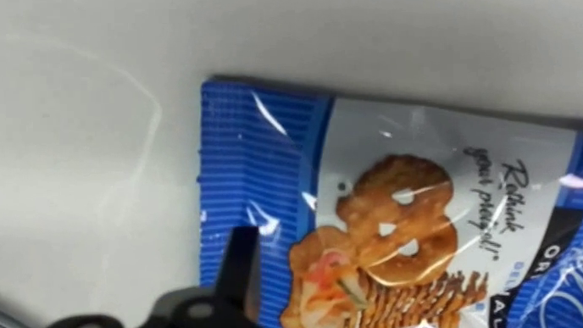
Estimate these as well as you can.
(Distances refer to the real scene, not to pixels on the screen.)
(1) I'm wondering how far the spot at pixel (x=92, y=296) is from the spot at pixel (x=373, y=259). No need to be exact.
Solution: I get 10 centimeters.
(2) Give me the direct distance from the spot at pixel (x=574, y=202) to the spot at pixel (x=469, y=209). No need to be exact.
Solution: 3 centimeters or so.
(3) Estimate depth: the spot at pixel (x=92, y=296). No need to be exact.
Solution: About 22 centimeters from the camera.
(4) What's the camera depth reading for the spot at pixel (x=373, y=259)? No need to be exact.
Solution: Maybe 19 centimeters.
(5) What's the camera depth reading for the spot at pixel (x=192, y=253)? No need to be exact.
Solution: The depth is 21 centimeters.
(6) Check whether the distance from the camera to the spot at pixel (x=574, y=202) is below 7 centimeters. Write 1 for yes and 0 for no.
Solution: 0
